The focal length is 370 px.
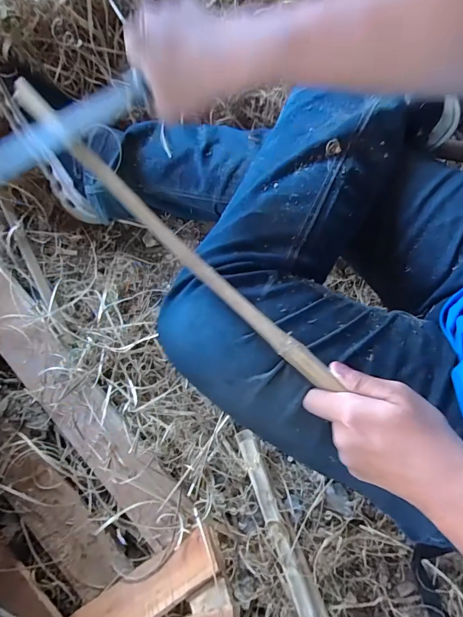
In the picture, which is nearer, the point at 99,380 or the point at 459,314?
the point at 459,314

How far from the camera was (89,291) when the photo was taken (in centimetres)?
58.9

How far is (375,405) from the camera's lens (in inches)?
11.19

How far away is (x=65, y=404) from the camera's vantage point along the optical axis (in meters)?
0.535

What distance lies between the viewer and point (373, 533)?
54.6cm

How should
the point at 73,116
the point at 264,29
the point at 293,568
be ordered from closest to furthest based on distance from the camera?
the point at 264,29
the point at 73,116
the point at 293,568

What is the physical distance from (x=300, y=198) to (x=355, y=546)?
508 millimetres

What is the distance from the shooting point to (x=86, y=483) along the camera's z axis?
20.54 inches

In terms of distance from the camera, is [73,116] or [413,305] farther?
[413,305]

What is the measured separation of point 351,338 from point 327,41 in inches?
9.32

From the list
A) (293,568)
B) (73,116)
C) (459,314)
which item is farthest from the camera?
(293,568)

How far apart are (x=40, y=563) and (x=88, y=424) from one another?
19.9 cm

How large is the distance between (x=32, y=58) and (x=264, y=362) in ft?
1.924

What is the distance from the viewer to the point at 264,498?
531 mm

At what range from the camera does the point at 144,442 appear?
52.3cm

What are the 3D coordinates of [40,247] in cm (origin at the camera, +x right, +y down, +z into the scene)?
(-30.2, -9.8, 58.6)

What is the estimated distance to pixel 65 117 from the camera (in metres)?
0.323

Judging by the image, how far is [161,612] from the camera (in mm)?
450

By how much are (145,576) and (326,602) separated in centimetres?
25.6

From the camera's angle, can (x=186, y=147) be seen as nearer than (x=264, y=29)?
No

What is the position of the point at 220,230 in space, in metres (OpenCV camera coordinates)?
(-0.011, -0.081, 0.379)

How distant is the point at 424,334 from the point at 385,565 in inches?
15.75

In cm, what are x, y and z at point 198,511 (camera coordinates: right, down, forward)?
(-4.5, 28.0, 51.4)
